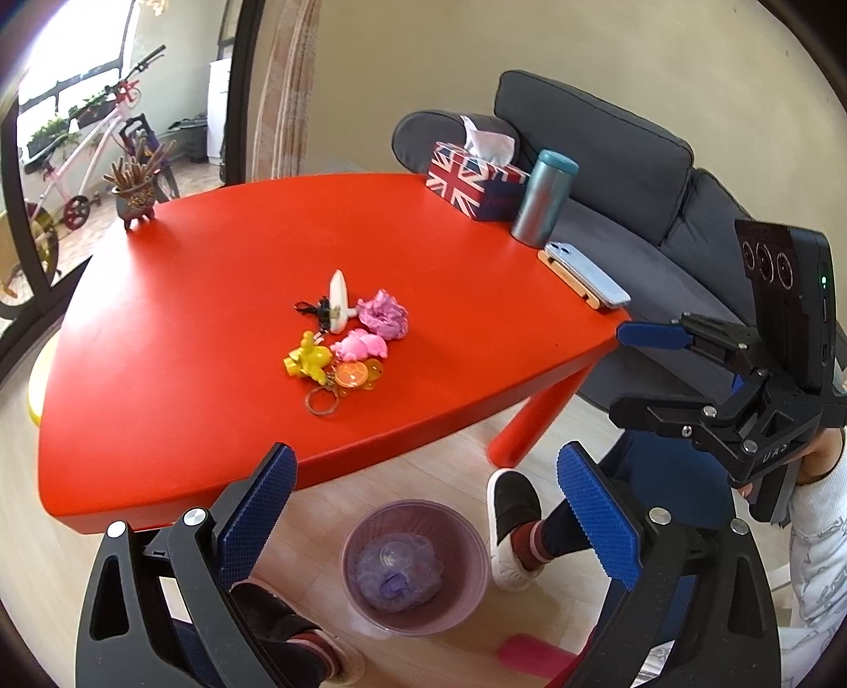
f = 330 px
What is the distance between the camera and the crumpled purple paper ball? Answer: 26.7 centimetres
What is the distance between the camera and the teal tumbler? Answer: 43.0 centimetres
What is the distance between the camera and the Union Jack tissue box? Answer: 48.0 centimetres
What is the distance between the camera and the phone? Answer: 42.0 centimetres
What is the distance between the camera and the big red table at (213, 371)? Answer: 21.6 centimetres
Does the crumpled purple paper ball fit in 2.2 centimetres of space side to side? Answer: No
